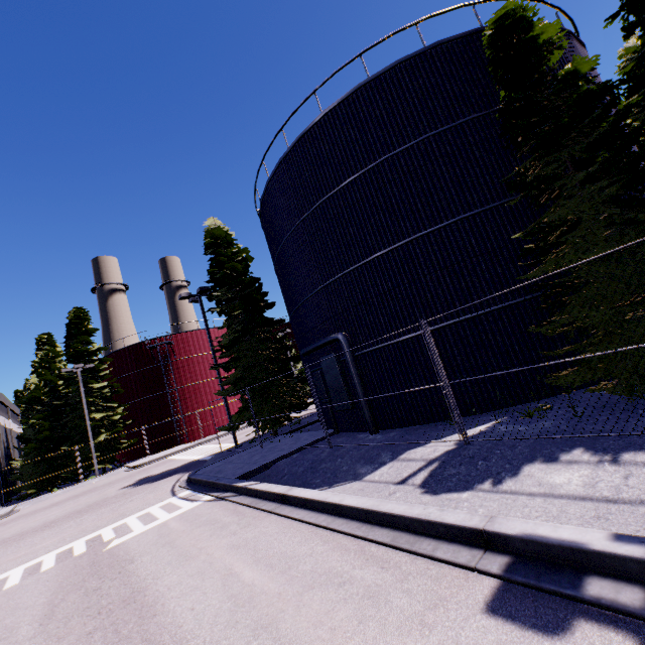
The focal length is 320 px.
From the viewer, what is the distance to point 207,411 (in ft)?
119

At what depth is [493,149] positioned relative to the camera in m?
10.5

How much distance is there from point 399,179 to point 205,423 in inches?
1272

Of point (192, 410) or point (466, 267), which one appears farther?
point (192, 410)

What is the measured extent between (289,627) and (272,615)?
0.40 meters

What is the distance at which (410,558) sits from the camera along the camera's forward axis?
170 inches

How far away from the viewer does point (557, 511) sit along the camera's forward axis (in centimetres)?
468

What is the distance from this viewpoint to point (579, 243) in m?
7.87

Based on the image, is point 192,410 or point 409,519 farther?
point 192,410

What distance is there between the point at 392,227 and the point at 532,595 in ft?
33.1

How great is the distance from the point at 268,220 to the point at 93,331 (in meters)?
28.3

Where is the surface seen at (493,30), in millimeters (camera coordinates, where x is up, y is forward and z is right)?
(8163, 9023, 4780)

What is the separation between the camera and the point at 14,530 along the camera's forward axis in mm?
15648

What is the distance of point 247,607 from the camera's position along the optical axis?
14.4ft

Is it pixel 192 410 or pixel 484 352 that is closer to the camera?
pixel 484 352

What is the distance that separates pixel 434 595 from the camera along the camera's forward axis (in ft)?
11.7

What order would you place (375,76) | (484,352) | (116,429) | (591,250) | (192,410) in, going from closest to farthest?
(591,250) → (484,352) → (375,76) → (116,429) → (192,410)

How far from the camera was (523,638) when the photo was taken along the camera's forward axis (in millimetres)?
2795

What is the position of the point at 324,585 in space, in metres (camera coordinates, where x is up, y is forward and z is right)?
(-3.54, 4.34, 0.02)

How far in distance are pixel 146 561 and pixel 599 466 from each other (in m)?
8.89

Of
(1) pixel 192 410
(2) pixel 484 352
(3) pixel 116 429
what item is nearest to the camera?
(2) pixel 484 352

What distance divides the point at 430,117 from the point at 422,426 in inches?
410

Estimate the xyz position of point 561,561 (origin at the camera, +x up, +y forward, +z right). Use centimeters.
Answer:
(-251, 338, 251)
